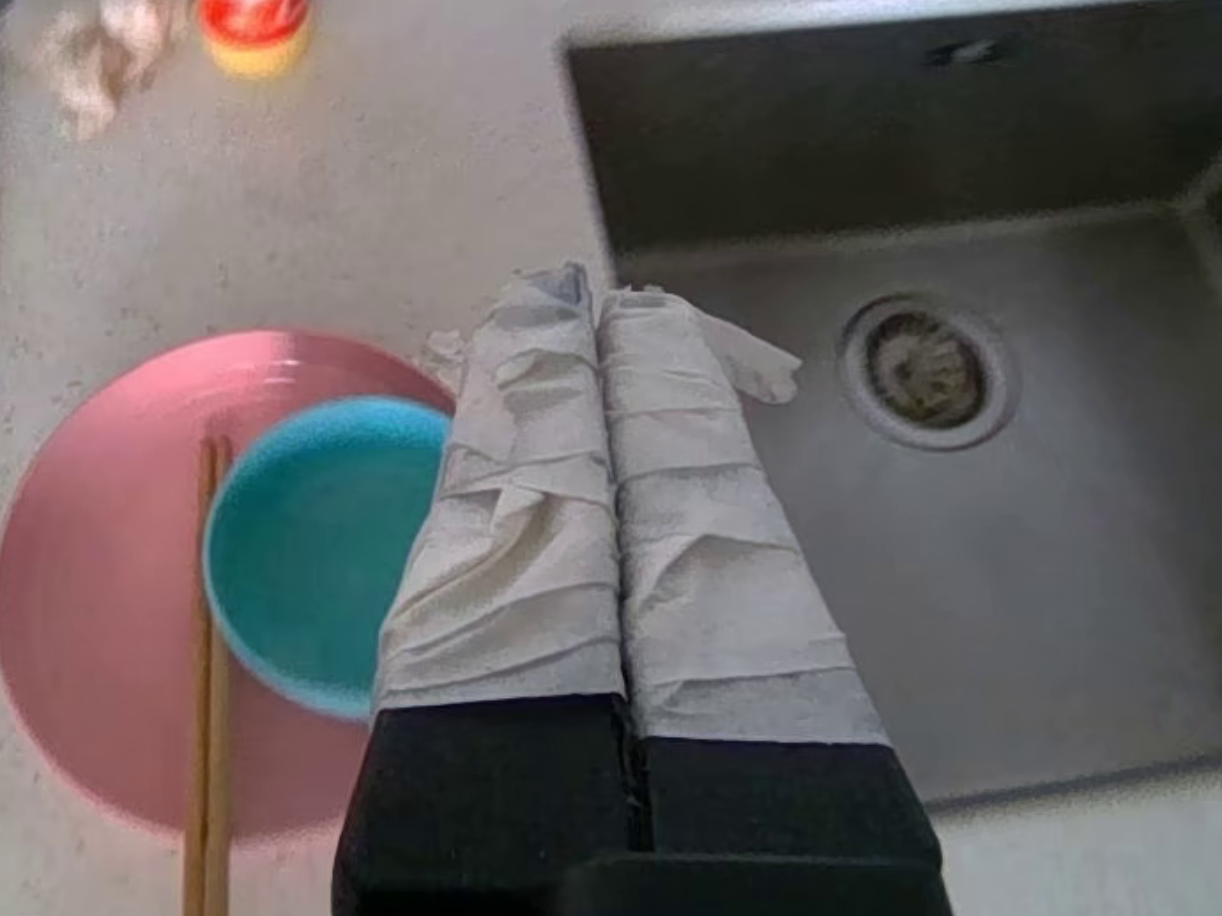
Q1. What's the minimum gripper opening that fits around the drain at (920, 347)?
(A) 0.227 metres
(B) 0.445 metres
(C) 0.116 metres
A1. C

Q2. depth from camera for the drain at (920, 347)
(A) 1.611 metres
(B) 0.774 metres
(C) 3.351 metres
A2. B

